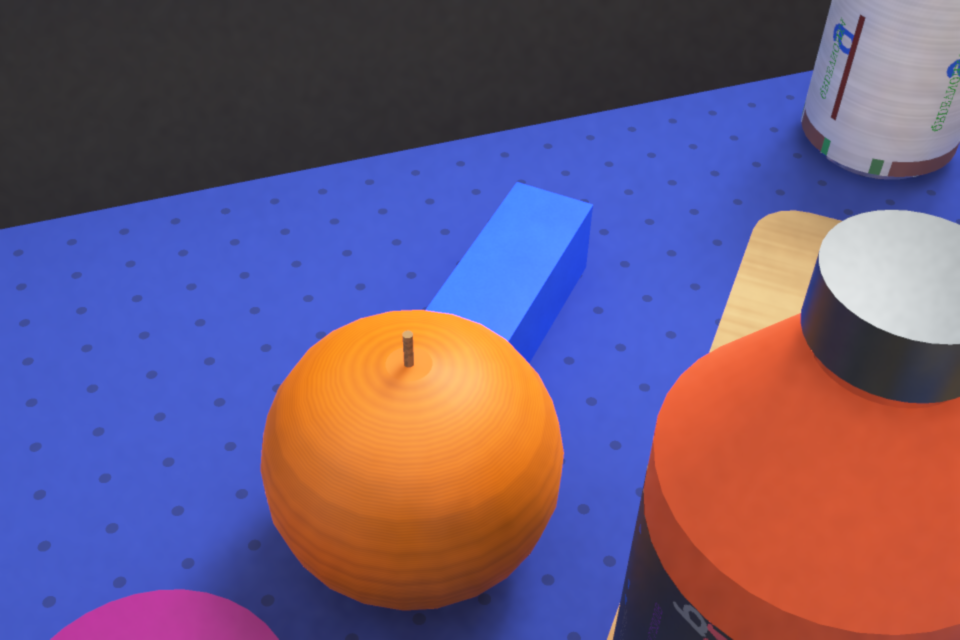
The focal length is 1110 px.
Tell me how far into the scene pixel 40,70 sits, measured from the camera. Answer in millimetres.
approx. 511 mm
am i right that pixel 362,47 is further from camera than pixel 813,636
Reply YES or NO.
YES
Depth estimate for pixel 306,481, please. Answer in millimetres.
approx. 262 mm
What's the camera-distance offset of pixel 821,10 beyond pixel 690,481? Answer in millimetres.
approx. 452 mm
What depth does the camera see pixel 825,204 at? Answer in millimetres.
approx. 428 mm
I'd like to know the distance between pixel 813,636 and pixel 821,10. Answer in millimetres.
approx. 537 mm
what is distance between pixel 362,47 and pixel 690,481
Answer in millimetres.
approx. 413 mm
